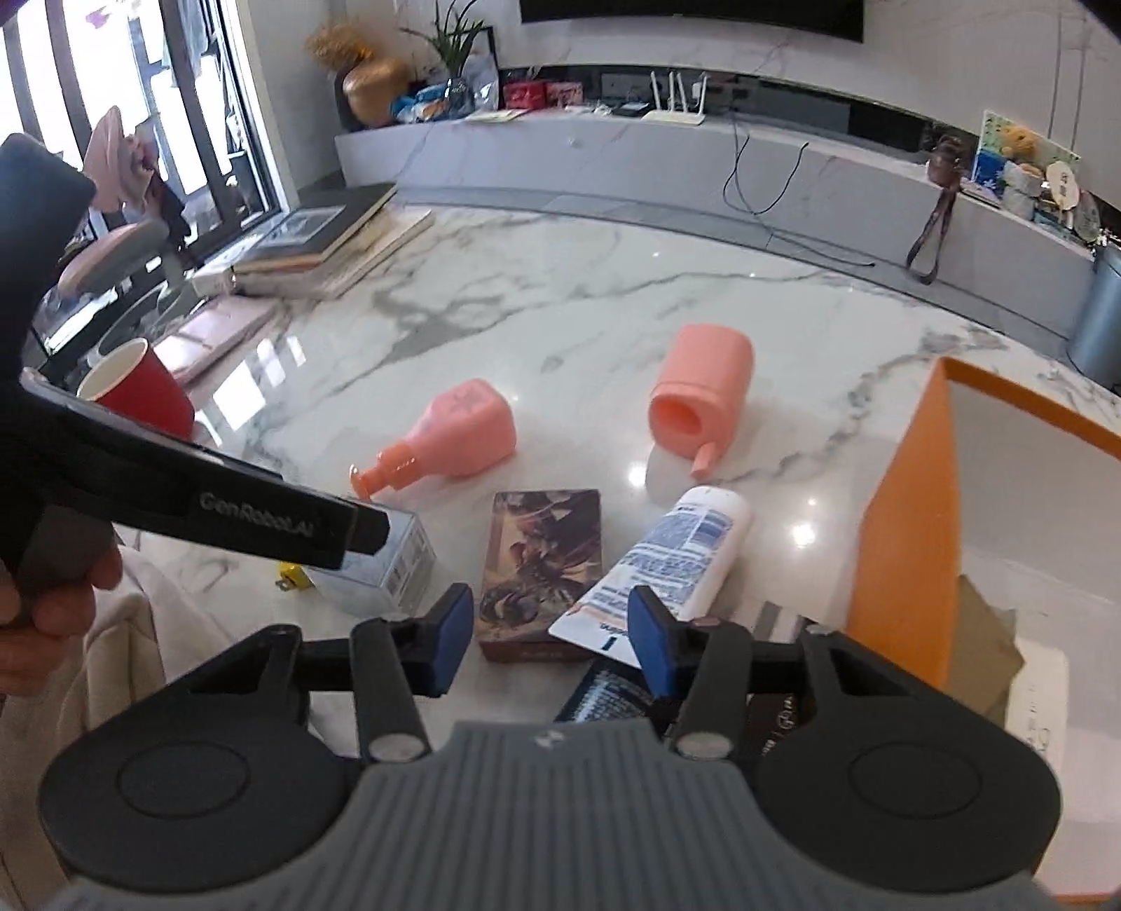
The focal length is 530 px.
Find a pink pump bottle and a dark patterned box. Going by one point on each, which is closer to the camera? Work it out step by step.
Pink pump bottle: pixel (452, 432), depth ≈ 29.4 cm
Dark patterned box: pixel (544, 568), depth ≈ 24.5 cm
Comparison: 24.5 < 29.4
Answer: dark patterned box
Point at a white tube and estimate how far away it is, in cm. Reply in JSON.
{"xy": [663, 561], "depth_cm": 22.6}
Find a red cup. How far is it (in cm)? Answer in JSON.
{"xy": [141, 389], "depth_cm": 31.6}
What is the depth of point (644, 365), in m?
0.380
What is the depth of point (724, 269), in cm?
47.4
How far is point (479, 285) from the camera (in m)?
0.485
